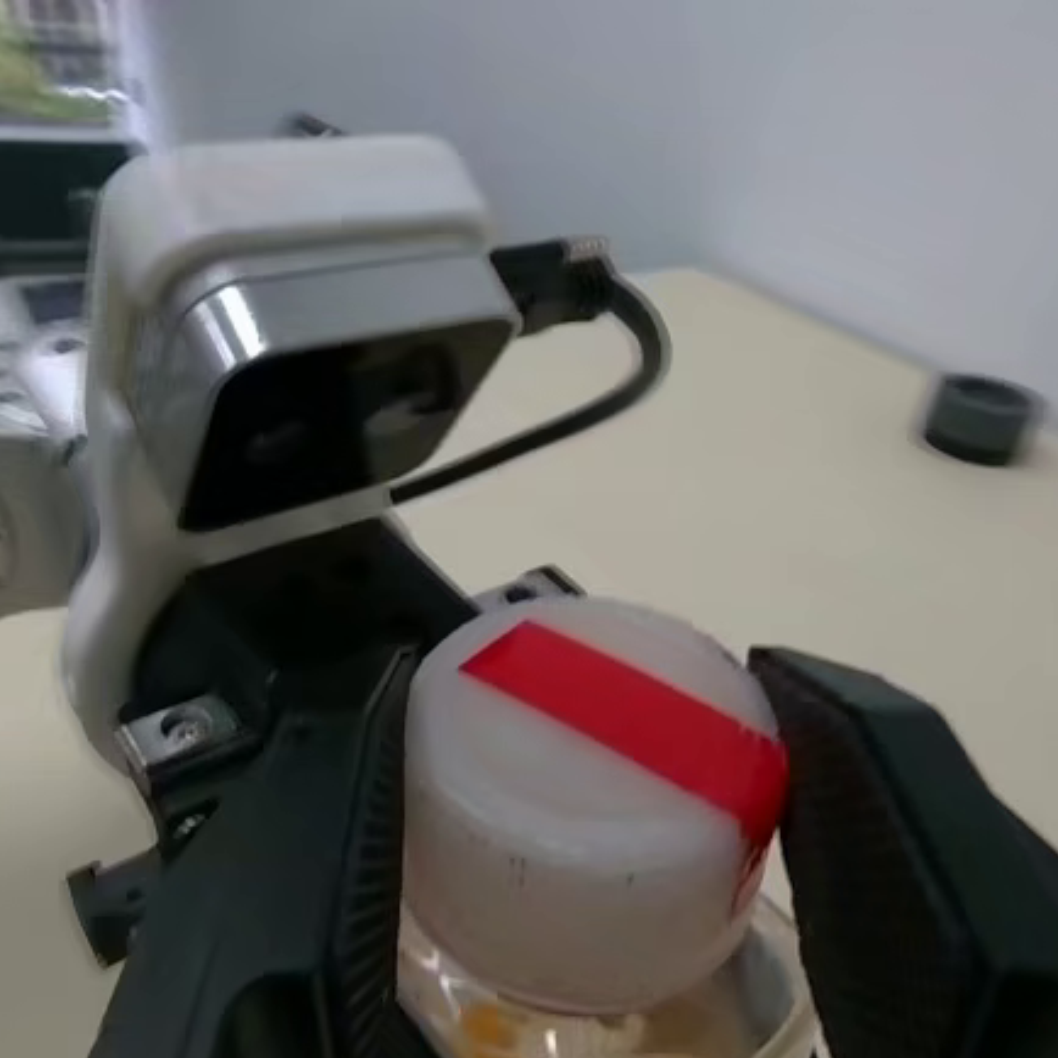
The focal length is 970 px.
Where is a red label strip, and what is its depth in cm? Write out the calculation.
Position in the image: (700, 749)
Edge pixels: (503, 636), (780, 804)
Apparent span = √((780 − 503)² + (804 − 636)²) = 324 px
True span ≈ 3.2 cm
Distance from the camera = focal length × true span / apparent span = 970 × 3.2 / 324 = 9.6 cm
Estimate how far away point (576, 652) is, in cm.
10.0
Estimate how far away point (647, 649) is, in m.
0.10
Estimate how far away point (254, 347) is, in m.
0.10
